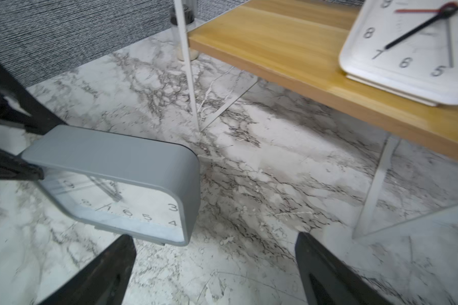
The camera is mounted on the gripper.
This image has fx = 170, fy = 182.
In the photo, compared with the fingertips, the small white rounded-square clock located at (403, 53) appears higher.
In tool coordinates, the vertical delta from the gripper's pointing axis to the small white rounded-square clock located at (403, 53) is 9 centimeters up.
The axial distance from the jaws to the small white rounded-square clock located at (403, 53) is 7 centimeters.
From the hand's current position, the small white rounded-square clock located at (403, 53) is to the right.
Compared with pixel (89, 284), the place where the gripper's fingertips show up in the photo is higher.
